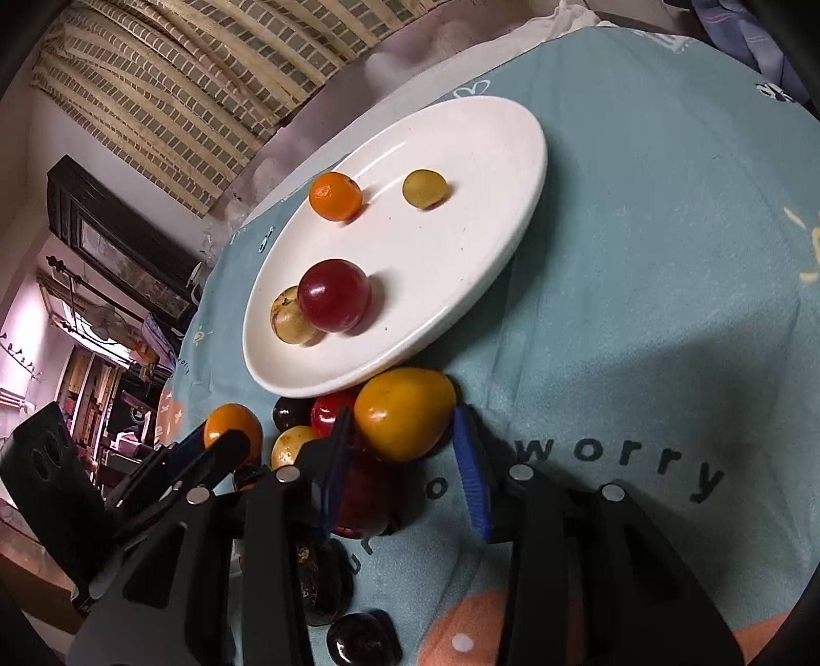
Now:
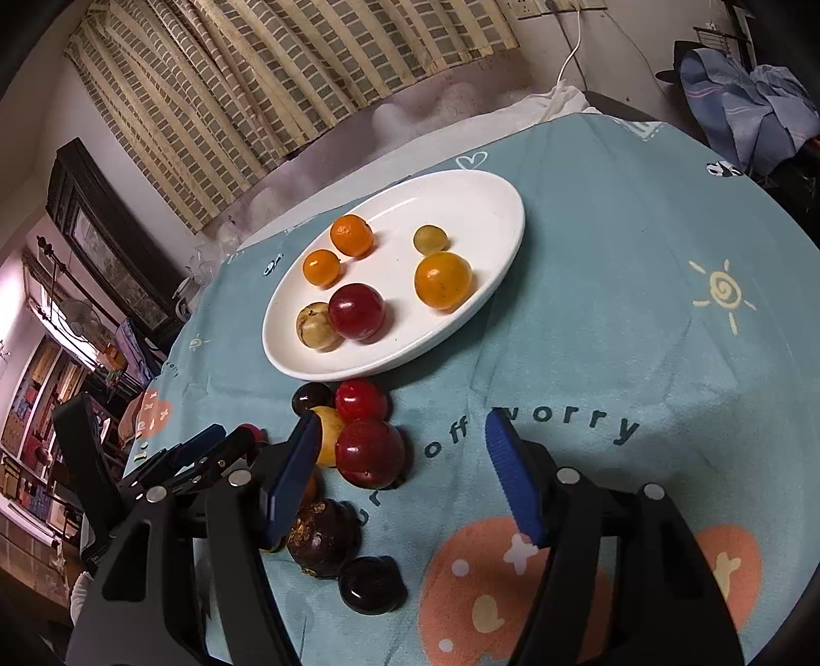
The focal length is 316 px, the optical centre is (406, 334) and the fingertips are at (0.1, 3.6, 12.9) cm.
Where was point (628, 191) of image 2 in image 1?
[676, 107]
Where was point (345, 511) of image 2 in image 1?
[332, 556]
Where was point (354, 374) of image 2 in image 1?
[333, 384]
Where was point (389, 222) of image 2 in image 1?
[379, 174]
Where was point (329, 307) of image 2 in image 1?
[298, 294]
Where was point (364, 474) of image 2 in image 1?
[342, 526]
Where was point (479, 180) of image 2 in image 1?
[482, 107]
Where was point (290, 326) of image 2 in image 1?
[267, 318]
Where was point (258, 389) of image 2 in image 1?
[247, 390]
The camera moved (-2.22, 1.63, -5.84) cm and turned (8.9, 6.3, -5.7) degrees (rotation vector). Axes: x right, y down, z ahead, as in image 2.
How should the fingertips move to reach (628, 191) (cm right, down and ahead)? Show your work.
In image 1: (676, 107)
Lens distortion: too large to triangulate
Depth ≈ 17.1 cm
Right of the camera ≈ 16.3 cm
Down from the camera ≈ -10.5 cm
From the fingertips = (right, down, depth) - fingertips = (16.3, -10.5, 17.1) - (0.1, 3.6, 12.9) = (16.2, -14.1, 4.2) cm
Would closing now pinch that exact spot? no
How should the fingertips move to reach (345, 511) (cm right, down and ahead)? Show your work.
In image 1: (332, 556)
Lens distortion: too large to triangulate
Depth ≈ 14.9 cm
Right of the camera ≈ -3.3 cm
Down from the camera ≈ 9.5 cm
From the fingertips = (right, down, depth) - fingertips = (-3.3, 9.5, 14.9) - (0.1, 3.6, 12.9) = (-3.4, 5.9, 2.0) cm
Would closing now pinch that exact spot? no
